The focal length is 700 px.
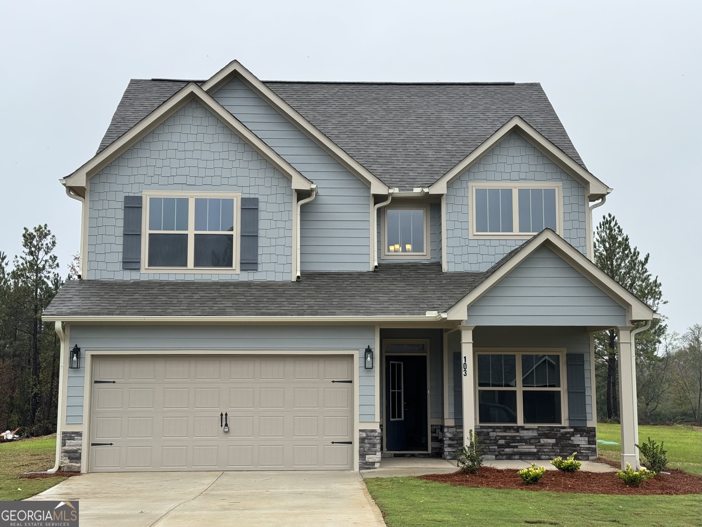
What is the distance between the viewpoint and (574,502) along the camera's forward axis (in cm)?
930

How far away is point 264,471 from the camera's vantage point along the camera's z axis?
12656mm

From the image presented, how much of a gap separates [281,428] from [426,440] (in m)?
3.38

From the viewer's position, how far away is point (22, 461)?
14695 mm

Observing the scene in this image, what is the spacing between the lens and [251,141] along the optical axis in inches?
550

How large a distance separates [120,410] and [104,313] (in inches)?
71.4

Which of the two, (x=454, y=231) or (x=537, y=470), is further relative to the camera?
(x=454, y=231)

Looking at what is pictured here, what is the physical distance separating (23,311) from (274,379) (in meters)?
24.9

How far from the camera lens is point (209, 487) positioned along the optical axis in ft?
35.4

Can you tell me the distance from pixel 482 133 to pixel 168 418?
9653 mm

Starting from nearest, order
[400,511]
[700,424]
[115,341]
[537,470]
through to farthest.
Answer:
[400,511], [537,470], [115,341], [700,424]

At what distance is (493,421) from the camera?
1416 cm

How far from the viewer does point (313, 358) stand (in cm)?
1305

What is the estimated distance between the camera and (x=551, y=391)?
46.9 ft

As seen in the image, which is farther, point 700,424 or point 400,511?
point 700,424

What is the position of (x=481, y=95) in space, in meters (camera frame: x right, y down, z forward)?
(3.40, -4.39, 18.30)

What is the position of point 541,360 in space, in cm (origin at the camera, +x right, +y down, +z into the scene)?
(390, 198, 1437)

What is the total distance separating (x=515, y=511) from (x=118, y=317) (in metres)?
7.48

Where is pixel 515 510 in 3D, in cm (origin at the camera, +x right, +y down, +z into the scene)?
(202, 303, 862)

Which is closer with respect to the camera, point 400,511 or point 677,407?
point 400,511

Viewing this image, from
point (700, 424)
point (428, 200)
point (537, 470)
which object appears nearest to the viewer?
point (537, 470)

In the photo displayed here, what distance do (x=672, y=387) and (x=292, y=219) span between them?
25.9m

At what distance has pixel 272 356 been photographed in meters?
13.0
